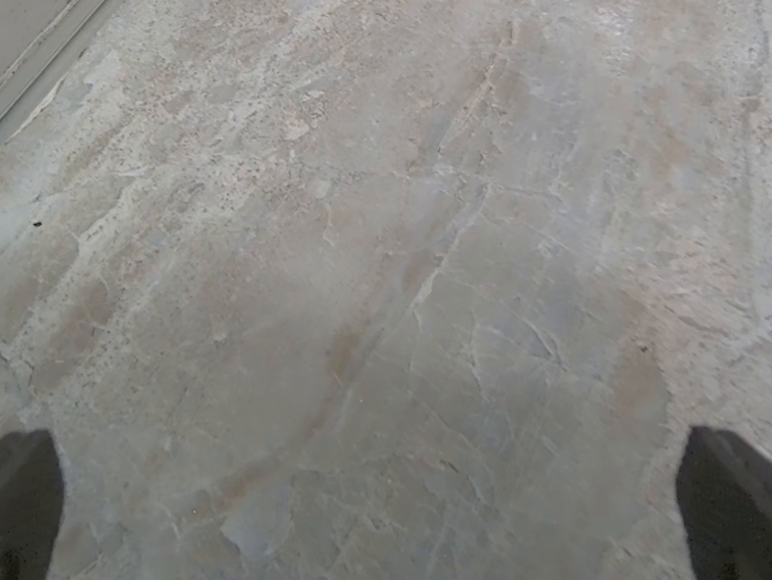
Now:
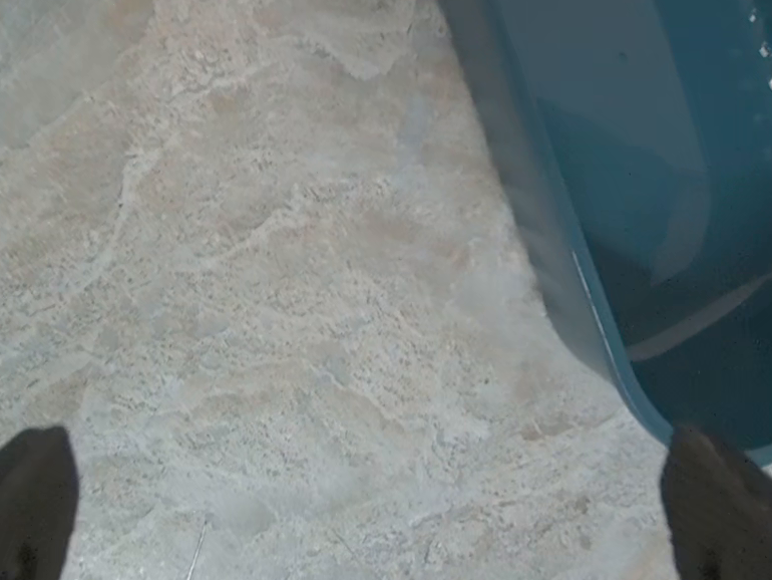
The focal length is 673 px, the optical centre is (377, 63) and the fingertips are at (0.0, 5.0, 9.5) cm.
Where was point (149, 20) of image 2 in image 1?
[668, 408]
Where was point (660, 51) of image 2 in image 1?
out of view
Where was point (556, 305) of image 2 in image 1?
out of view
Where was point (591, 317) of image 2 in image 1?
out of view
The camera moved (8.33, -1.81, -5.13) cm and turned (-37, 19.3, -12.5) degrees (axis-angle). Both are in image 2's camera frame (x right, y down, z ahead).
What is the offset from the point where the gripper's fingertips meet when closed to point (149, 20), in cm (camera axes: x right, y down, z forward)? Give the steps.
Match in image 1: (668, 408)
Lens distortion: small
Corrected for the turn = (668, 408) rotated by (37, -19.3, 12.5) degrees = (381, -39)
Parallax in x = 381 - 149 = 232 px
Pixels from centre = 381 - 377 = 4 px
Depth = (focal length · move right - pixels from centre · move ahead) / parallax = (673 · 8.33 - 4 · (-5.13)) / 232 = (5606.09 - (-20.52)) / 232 = 5626.61 / 232 = 24.3 cm
Right of the camera = (x - centre x) · depth / focal length = (149 - 377) · 24.3 / 673 = -8.2 cm
Down from the camera = (y - centre y) · depth / focal length = (20 - 63) · 24.3 / 673 = -1.6 cm
From the fingertips = (right, down, depth) - fingertips = (-8.2, -1.6, 24.3) - (0.0, 5.0, 9.5) = (-8.2, -6.6, 14.8) cm
Is that point where the fingertips would close? no
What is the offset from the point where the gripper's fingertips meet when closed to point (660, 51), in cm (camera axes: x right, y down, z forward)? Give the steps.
Match in image 1: out of view, so can't triangulate
Estimated depth ≈ 29.1 cm
Right of the camera = (x - centre x) · depth / focal length = (660 - 377) · 29.1 / 673 = 12.2 cm
Down from the camera = (y - centre y) · depth / focal length = (51 - 63) · 29.1 / 673 = -0.5 cm
From the fingertips = (right, down, depth) - fingertips = (12.2, -0.5, 29.1) - (0.0, 5.0, 9.5) = (12.2, -5.5, 19.6) cm
Is that point where the fingertips would close? no
